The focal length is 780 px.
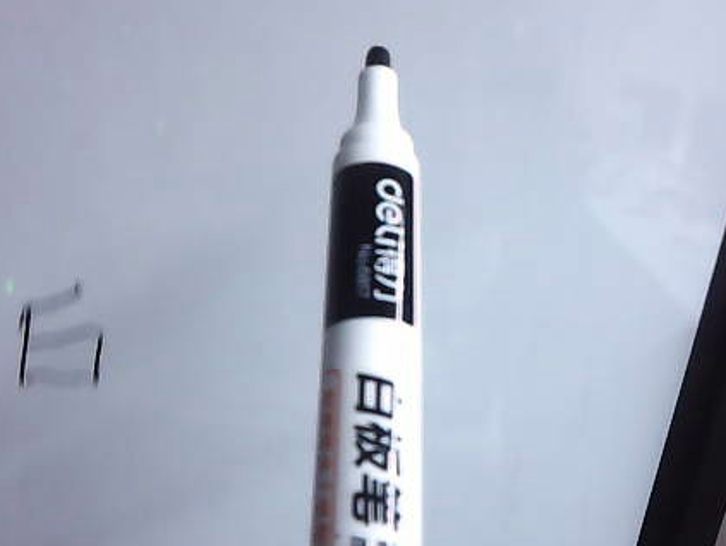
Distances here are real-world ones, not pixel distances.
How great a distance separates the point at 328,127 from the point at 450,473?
20.4 cm

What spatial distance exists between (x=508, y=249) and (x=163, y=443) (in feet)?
0.758

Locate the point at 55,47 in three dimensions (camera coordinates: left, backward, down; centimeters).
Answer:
(14.9, -40.9, -11.0)

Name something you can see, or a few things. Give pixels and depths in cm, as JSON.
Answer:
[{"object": "marker pen", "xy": [368, 382], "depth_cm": 10.7}]

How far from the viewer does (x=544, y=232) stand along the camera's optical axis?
1.299 feet

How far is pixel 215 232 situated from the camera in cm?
42.3

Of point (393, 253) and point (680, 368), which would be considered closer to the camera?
point (393, 253)

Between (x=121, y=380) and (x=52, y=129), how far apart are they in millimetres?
139

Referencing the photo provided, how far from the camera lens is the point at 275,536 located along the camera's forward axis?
0.473 m

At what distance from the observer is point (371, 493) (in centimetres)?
9.9

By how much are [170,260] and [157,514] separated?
16.2 cm

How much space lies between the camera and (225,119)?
15.95 inches

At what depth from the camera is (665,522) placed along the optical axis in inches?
16.62

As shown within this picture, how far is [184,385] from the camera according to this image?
452 millimetres

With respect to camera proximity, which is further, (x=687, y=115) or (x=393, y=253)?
(x=687, y=115)

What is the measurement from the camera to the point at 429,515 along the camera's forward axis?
1.485 ft

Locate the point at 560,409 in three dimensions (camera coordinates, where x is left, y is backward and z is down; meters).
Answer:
(-0.109, -0.421, 0.075)
